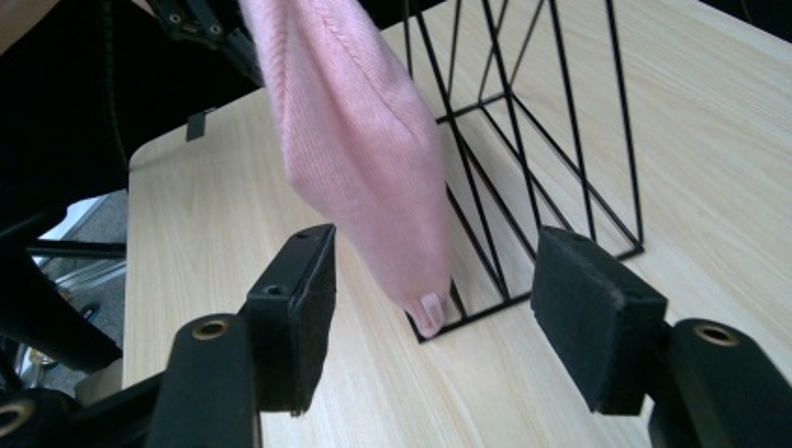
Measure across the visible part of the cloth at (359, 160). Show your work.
Real span ≈ 6.9 cm
Opposite edges: (289, 180), (439, 139)
Span in the image = √((439 − 289)² + (180 − 139)²) = 156 px
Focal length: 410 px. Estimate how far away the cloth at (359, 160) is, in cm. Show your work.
Depth = focal length × real span / span in the image = 410 × 6.9 / 156 = 18.1 cm
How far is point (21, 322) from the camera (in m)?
0.456
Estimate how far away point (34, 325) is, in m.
0.468
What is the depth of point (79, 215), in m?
1.400
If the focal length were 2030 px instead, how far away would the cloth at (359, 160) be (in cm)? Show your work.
Depth = focal length × real span / span in the image = 2030 × 6.9 / 156 = 89.8 cm
